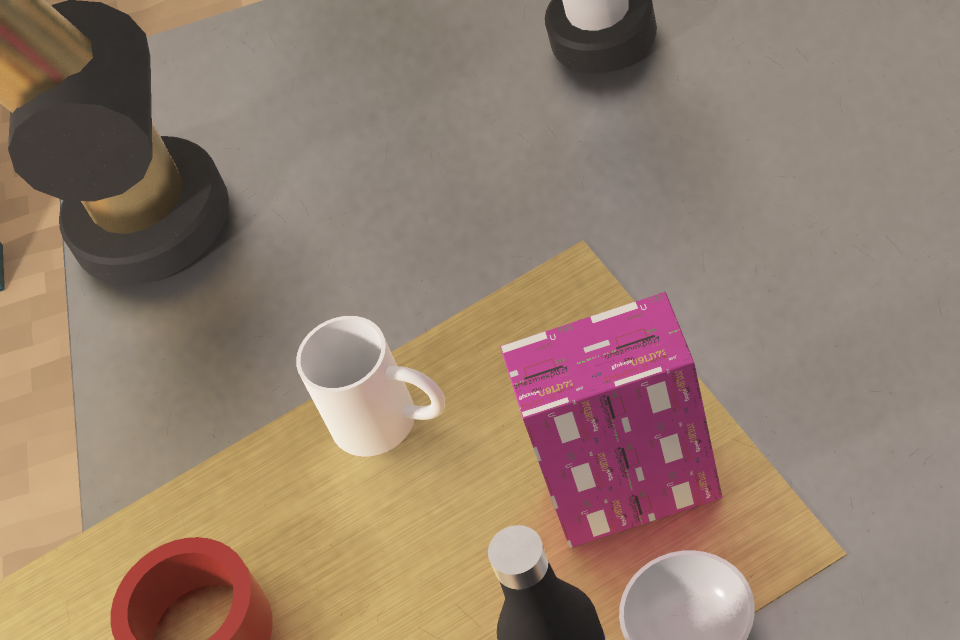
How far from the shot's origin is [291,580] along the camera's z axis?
121.8 cm

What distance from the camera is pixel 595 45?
1.424 metres

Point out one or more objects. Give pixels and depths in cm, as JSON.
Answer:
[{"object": "mug", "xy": [367, 402], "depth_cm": 121.7}]

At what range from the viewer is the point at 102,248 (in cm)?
140.7

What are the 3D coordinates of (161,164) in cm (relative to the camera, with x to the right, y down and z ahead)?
(-25.7, -12.6, 138.9)

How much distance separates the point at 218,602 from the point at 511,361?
30.2 centimetres

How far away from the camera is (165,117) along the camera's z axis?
60.49 inches

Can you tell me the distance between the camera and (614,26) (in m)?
1.431

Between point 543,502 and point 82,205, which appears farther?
point 82,205

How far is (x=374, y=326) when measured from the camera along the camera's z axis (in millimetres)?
1227

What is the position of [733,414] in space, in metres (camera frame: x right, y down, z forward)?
(0.180, 0.067, 1.222)

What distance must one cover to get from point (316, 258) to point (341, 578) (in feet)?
0.984

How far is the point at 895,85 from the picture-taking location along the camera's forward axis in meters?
1.372

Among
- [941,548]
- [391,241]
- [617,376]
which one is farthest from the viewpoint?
[391,241]

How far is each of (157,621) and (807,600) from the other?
454 mm

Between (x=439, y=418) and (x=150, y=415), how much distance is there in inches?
9.26

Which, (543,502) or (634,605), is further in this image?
(543,502)

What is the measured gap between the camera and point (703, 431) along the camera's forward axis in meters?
1.113
